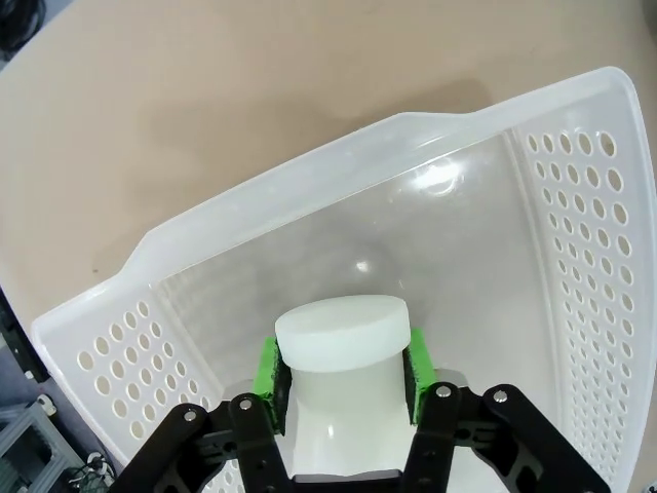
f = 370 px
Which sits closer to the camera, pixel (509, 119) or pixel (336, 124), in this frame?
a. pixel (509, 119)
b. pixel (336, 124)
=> a. pixel (509, 119)
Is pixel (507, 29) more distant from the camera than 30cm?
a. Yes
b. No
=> b. No
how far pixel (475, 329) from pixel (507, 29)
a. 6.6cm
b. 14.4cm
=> b. 14.4cm
